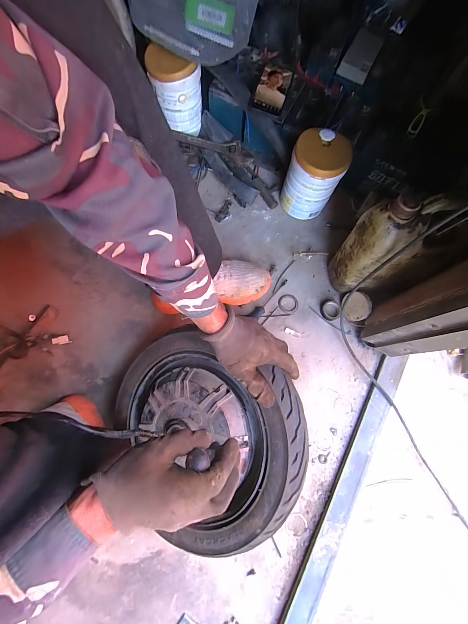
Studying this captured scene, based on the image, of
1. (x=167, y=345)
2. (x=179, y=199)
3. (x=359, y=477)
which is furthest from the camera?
(x=359, y=477)

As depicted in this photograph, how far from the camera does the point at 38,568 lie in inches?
9.46

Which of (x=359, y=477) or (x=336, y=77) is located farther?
(x=336, y=77)

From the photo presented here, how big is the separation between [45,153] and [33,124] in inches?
0.73

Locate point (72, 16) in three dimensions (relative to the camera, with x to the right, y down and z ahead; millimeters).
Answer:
(-128, -234, 215)

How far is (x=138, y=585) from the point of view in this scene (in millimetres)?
515

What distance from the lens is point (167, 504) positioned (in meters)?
0.261

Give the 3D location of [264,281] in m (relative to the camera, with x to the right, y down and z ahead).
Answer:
(0.071, -0.071, 0.625)

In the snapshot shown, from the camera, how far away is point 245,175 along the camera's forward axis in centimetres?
72.9

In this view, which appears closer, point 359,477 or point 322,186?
point 359,477

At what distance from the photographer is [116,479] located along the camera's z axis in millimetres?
277

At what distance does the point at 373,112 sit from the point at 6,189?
2.563ft

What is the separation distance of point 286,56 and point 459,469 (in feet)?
3.539

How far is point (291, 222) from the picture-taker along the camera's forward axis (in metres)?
0.736

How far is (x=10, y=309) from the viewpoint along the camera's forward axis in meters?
0.623

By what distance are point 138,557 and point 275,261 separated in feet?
2.282

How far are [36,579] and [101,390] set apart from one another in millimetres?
381

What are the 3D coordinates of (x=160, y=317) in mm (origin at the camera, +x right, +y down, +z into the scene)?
(-176, 14, 648)

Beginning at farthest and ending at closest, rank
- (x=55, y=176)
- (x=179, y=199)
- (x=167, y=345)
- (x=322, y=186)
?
(x=322, y=186) → (x=167, y=345) → (x=179, y=199) → (x=55, y=176)

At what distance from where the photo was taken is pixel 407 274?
1.873ft

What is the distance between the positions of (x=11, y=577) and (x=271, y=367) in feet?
1.111

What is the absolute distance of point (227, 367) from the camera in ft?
1.238
